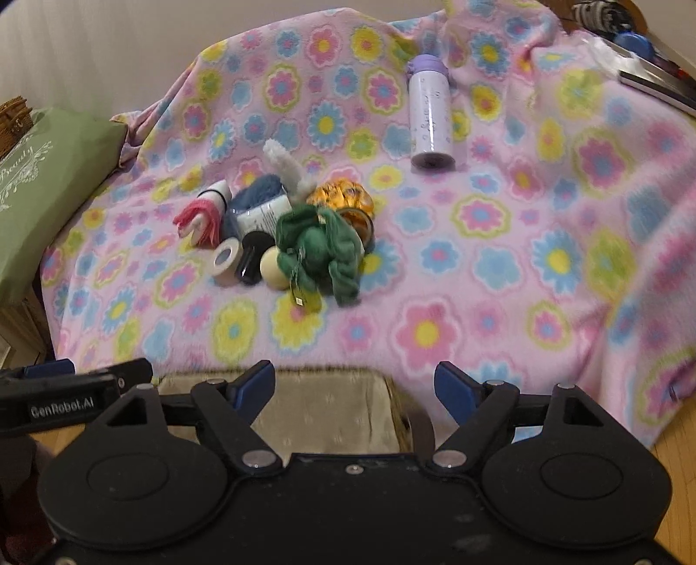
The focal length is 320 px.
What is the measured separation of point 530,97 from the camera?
1.049 ft

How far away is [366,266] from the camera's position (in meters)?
0.317

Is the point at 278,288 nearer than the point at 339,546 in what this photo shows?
No

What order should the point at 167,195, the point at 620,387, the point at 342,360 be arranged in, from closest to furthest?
the point at 620,387, the point at 342,360, the point at 167,195

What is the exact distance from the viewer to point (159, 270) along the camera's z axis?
1.238ft

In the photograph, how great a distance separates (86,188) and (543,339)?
74.7 centimetres

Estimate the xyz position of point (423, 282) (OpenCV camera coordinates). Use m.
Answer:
(0.060, -0.005, 0.288)

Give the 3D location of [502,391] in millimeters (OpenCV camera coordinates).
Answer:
(43, 31, 86)

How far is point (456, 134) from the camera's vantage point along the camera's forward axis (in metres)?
0.432

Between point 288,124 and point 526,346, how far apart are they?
0.462 metres

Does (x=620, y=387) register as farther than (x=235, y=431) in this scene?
Yes

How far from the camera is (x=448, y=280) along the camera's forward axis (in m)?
0.283

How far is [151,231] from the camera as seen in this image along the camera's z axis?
461mm

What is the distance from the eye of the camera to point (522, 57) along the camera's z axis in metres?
0.316

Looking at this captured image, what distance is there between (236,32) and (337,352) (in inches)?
22.46

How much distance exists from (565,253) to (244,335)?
0.312m

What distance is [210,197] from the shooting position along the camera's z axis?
36.3 cm

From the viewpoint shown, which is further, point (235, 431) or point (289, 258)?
point (289, 258)

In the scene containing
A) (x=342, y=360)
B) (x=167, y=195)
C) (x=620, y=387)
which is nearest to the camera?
(x=620, y=387)

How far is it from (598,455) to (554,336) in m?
0.214

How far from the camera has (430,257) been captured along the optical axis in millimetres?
309

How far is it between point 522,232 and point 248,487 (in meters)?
0.335

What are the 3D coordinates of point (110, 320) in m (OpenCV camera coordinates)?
(-0.323, 0.044, 0.335)
